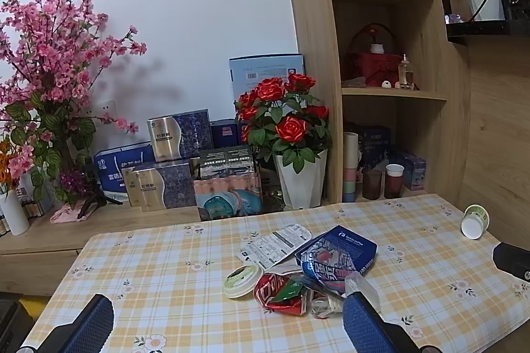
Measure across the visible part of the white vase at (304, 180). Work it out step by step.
Real size ≈ 13.8 cm
Edges: (280, 183), (324, 178)
Size in the image = sqrt((324 - 280)^2 + (183 - 178)^2) = 44 px
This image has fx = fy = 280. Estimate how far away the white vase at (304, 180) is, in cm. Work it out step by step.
Distance from the camera = focal length * real size / size in the image = 280 * 13.8 / 44 = 87.8 cm
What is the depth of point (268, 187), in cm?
106.5
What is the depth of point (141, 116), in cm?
108.4
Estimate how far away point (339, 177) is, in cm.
79.7
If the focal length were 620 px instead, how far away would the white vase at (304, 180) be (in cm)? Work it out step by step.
Distance from the camera = focal length * real size / size in the image = 620 * 13.8 / 44 = 194.5 cm
